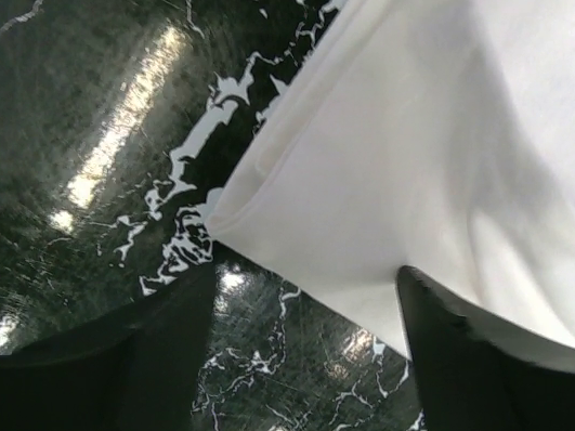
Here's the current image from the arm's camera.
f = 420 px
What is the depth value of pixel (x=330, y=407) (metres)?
~0.188 metres

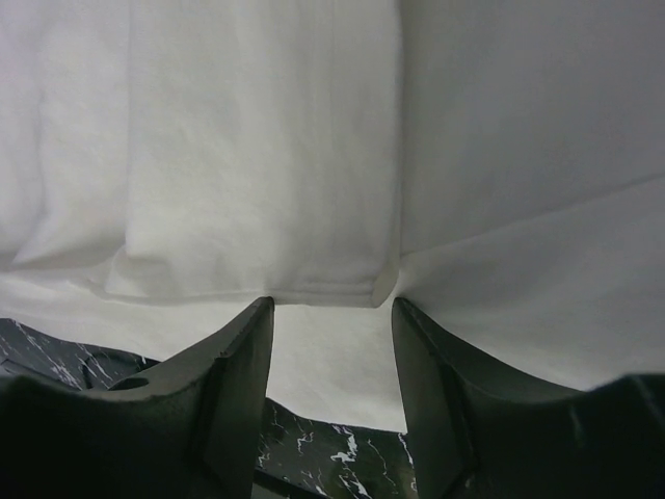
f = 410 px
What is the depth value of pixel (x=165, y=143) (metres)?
~0.144 metres

